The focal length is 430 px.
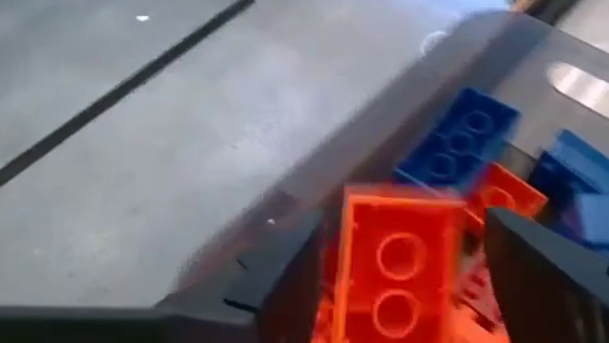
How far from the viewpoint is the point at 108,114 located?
132.5cm

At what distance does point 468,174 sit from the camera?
0.627 ft

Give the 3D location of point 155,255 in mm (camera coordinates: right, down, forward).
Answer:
(-344, 195, 1059)

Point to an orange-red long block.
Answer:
(387, 296)

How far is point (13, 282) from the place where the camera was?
111.2 centimetres

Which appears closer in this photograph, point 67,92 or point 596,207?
point 596,207

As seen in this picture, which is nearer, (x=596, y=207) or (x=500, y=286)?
(x=500, y=286)

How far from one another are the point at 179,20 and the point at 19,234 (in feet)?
2.594

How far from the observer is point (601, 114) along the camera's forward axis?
19.0 centimetres

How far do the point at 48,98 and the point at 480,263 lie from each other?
1.519 meters

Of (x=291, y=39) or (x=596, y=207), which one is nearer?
(x=596, y=207)

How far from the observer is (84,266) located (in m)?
1.085

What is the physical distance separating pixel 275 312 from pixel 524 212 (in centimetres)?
16.5

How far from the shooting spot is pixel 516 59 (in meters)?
0.207

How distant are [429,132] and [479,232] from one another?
5.3cm

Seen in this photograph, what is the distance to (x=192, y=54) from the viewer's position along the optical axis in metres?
1.392

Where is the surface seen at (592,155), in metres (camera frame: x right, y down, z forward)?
(0.134, -0.007, 0.186)

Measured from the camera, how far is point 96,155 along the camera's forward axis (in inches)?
49.31
